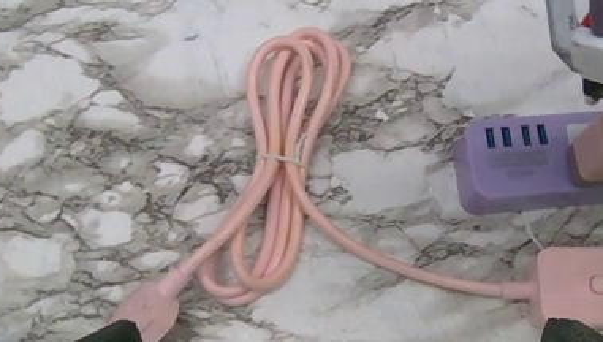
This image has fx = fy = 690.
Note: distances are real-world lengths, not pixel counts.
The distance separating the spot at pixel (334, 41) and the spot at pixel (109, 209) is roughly 16.3 cm.
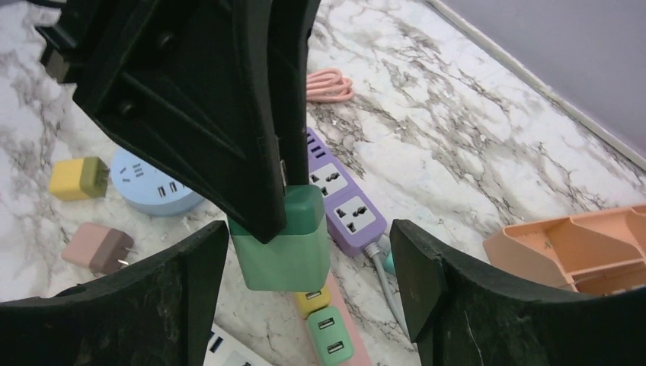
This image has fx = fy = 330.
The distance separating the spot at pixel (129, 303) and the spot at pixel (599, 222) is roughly 45.5 cm.
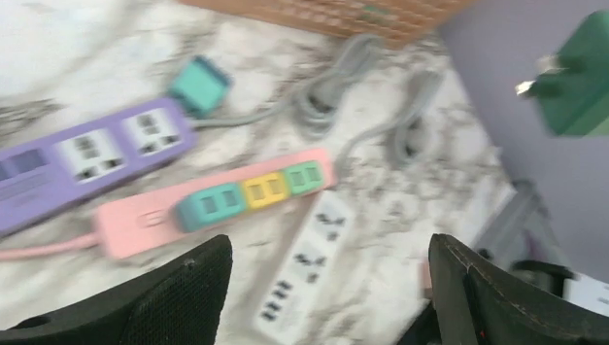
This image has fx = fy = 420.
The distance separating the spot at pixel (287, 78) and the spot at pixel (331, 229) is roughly 18.2 cm.
